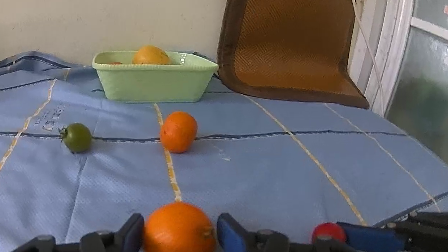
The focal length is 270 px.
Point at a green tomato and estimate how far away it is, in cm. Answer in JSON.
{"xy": [77, 137], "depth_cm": 22.0}
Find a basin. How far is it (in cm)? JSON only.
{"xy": [154, 83], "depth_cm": 32.9}
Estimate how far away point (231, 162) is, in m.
0.242
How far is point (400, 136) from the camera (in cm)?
37.3
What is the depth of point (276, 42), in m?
0.504
